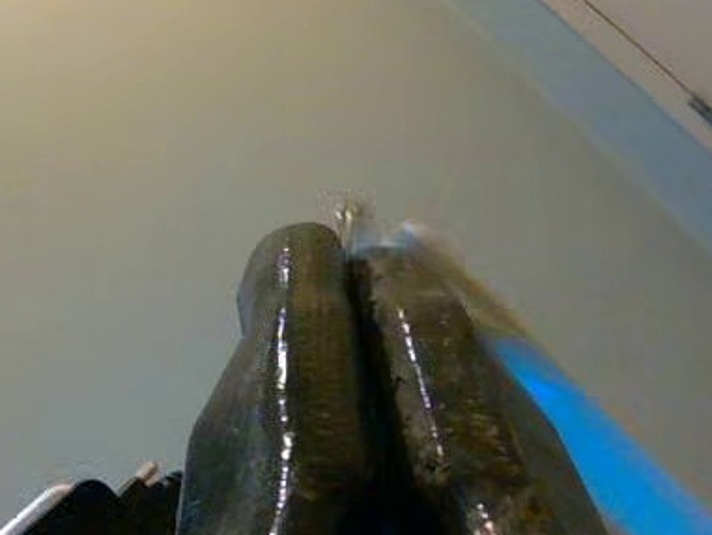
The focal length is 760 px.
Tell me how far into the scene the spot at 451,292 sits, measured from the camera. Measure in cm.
7.8 centimeters
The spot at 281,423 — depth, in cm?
6.1 centimeters
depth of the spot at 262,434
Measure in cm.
6.1 centimeters
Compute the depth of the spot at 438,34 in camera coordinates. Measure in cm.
89.9 centimeters
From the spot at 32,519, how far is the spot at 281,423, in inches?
5.7 inches
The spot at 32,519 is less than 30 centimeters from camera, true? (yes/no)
Yes
